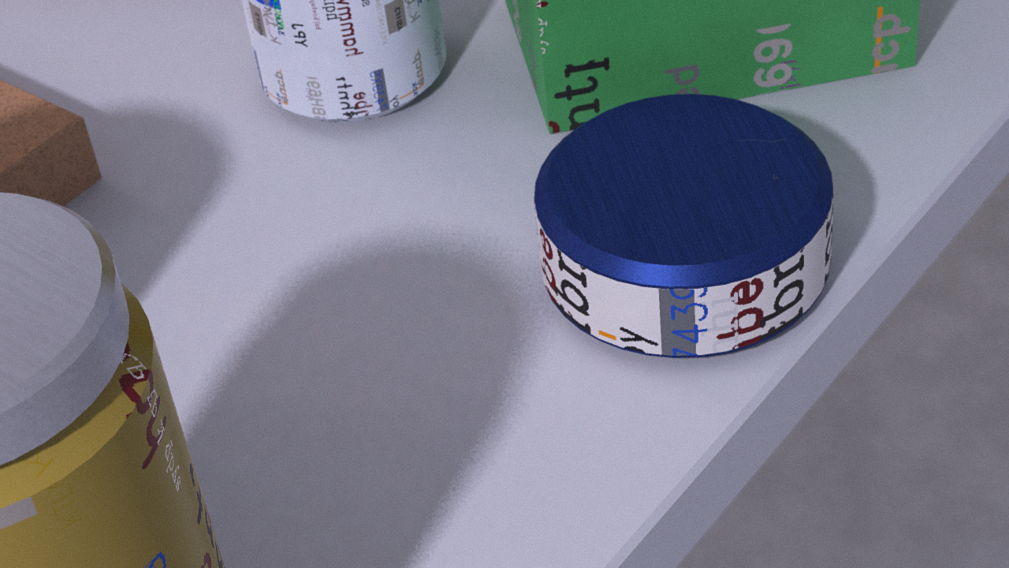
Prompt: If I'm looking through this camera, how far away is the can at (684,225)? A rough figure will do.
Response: 502 millimetres

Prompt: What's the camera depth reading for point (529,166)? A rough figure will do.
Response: 583 millimetres

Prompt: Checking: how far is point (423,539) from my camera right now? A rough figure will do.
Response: 473 millimetres

